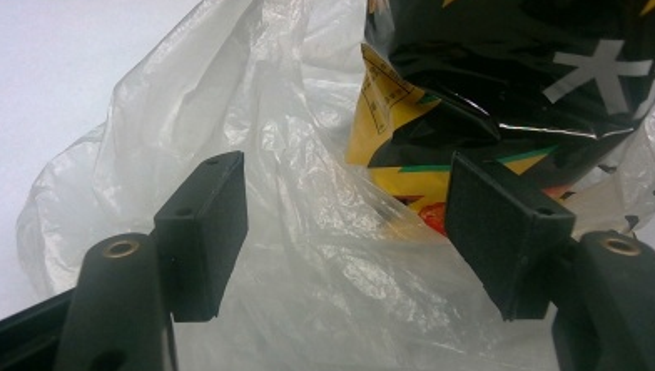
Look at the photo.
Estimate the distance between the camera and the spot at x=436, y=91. The camera is 4.6 inches from the spot at x=436, y=91.
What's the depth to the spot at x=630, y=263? Close to 2.6 inches.
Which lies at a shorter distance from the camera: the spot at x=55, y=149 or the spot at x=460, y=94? The spot at x=460, y=94 is the nearer one.
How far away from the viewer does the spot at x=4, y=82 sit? The camera is 8.4 inches from the spot at x=4, y=82.
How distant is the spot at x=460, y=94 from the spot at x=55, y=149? Straight line: 7.6 inches.
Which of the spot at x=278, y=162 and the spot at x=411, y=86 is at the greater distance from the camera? The spot at x=278, y=162, by depth.
